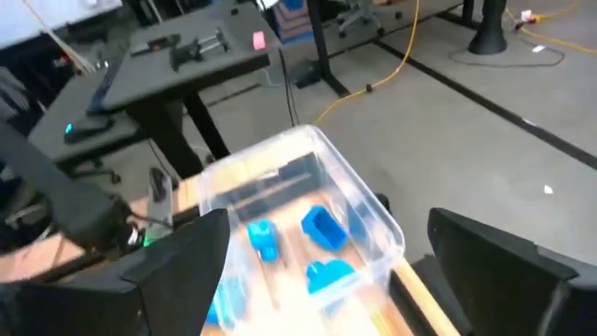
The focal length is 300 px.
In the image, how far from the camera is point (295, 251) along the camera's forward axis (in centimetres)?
47.6

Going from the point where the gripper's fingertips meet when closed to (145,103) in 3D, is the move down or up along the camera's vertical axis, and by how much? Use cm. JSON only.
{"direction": "up", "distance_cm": 17.9}

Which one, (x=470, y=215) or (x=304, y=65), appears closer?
(x=470, y=215)

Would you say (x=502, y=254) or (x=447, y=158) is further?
(x=447, y=158)

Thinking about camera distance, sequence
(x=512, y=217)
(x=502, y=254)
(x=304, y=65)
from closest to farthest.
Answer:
(x=502, y=254)
(x=512, y=217)
(x=304, y=65)

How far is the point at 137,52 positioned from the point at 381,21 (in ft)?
9.394

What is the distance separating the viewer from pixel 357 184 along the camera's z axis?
35.2 cm

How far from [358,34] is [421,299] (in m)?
3.149

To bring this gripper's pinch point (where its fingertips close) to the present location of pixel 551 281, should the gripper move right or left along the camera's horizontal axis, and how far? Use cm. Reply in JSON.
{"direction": "right", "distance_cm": 3.9}

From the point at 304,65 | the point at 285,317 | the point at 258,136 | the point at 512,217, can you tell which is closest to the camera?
the point at 285,317

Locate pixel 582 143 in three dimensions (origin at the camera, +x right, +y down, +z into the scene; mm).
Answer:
(1434, -128, 1549)

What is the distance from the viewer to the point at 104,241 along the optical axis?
0.467m

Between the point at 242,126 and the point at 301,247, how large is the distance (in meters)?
1.969

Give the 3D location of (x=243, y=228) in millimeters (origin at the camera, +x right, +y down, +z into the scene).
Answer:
(-102, 102, 514)

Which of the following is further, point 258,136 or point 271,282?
point 258,136

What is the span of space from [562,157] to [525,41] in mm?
1326

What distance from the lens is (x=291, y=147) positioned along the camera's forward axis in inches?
18.58

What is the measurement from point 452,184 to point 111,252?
1.504m

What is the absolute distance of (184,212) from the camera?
576 millimetres

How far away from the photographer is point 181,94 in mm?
761

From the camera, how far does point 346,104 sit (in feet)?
7.448

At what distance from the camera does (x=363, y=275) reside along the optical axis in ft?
0.896

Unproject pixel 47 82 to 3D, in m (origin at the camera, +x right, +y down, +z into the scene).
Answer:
(-2.239, -0.745, 2.616)

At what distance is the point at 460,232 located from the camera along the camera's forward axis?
0.088m

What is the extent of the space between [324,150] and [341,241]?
13.8cm

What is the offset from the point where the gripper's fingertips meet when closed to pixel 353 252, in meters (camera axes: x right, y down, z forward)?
(0.062, 0.106, 0.339)

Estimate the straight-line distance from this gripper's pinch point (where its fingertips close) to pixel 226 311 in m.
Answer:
0.215
